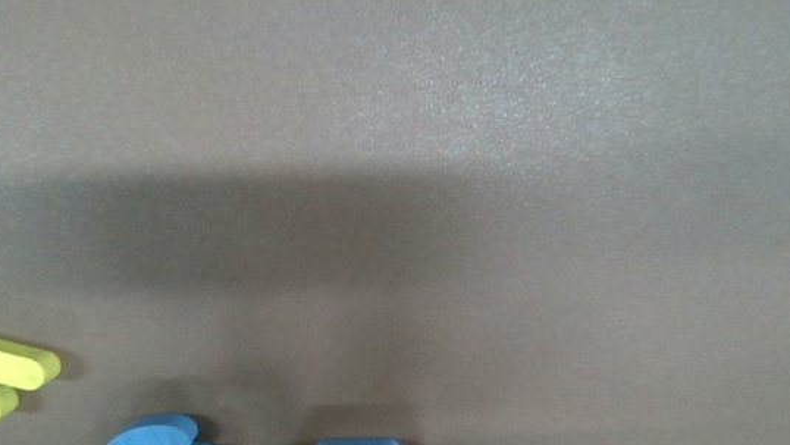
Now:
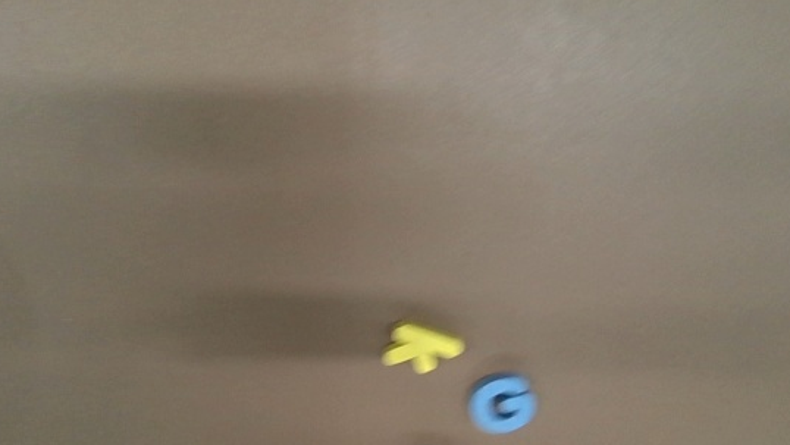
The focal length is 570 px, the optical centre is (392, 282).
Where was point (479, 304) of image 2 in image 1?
[76, 281]
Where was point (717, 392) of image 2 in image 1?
[578, 423]
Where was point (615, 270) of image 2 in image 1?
[323, 191]
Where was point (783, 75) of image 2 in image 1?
out of view
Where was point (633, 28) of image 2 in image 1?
out of view
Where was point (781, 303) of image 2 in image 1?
[666, 231]
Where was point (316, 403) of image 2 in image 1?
out of view
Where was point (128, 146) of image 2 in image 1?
out of view
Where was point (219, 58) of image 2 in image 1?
out of view
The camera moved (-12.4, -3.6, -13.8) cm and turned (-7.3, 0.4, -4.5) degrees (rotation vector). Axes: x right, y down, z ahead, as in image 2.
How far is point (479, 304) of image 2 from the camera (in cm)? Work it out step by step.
In image 1: (76, 281)
Lens distortion: small
Without the rotation = (76, 281) rotated by (7.3, -0.4, 4.5) degrees = (71, 182)
Shift in x = 71 - 479 = -408 px
Pixels from centre = 71 - 392 = -321 px
Depth = (focal length * move right - pixels from centre * move ahead) / shift = (570 * (-12.4) - (-321) * (-13.8)) / (-408) = (-7068 - 4429.8) / (-408) = -11497.8 / (-408) = 28.2 cm
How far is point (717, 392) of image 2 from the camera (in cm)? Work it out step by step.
In image 1: (578, 423)
Lens distortion: small
Without the rotation = (578, 423) rotated by (7.3, -0.4, 4.5) degrees = (561, 361)
Shift in x = 561 - 717 = -156 px
Pixels from centre = 561 - 392 = 169 px
Depth = (focal length * move right - pixels from centre * move ahead) / shift = (570 * (-12.4) - 169 * (-13.8)) / (-156) = (-7068 - (-2332.2)) / (-156) = -4735.8 / (-156) = 30.4 cm
